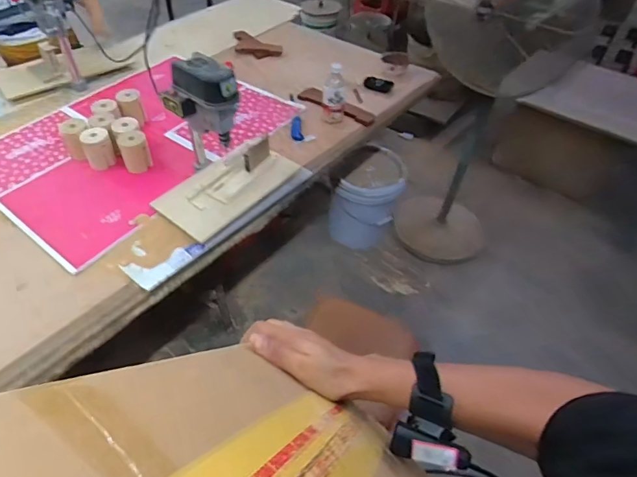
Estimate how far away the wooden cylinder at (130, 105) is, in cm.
138.3
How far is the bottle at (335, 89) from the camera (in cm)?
133.4
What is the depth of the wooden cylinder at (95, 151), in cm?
125.8
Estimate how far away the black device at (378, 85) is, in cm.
155.3
